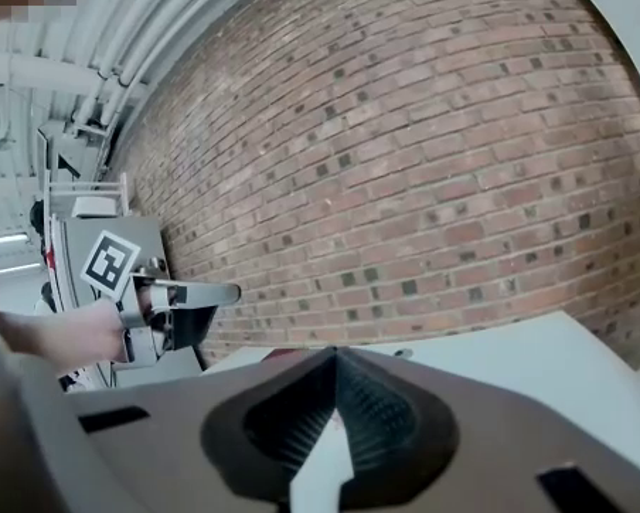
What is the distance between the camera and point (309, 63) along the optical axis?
590mm

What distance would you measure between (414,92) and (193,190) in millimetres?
1028

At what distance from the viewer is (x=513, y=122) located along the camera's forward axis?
0.368m

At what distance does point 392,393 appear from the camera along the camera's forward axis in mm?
67

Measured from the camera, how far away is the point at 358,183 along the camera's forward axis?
1.945ft

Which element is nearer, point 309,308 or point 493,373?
point 493,373

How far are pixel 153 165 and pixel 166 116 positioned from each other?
12.54 inches

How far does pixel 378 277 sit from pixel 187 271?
1.011m

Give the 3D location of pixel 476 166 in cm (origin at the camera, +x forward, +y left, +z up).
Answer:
(44.1, -40.4, 23.2)

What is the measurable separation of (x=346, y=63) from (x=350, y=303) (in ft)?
2.598

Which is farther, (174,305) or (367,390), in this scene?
(174,305)

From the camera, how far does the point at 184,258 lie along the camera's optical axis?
108.0 centimetres

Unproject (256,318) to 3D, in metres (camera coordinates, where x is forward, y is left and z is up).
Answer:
(0.885, 0.268, -0.261)

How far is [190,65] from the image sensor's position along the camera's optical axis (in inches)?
35.40

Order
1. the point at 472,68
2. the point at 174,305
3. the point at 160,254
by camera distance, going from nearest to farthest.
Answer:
the point at 174,305, the point at 472,68, the point at 160,254

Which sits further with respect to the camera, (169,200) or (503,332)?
(169,200)

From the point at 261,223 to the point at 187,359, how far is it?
0.909 m

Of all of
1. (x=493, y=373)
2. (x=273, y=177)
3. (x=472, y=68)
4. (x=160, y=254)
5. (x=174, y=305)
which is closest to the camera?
(x=174, y=305)

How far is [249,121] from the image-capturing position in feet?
2.424

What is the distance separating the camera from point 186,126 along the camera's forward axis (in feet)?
3.091

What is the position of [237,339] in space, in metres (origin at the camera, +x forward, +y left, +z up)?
(0.979, 0.401, -0.399)

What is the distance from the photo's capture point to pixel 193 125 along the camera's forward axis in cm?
91.2

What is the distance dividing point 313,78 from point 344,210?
1.572 feet
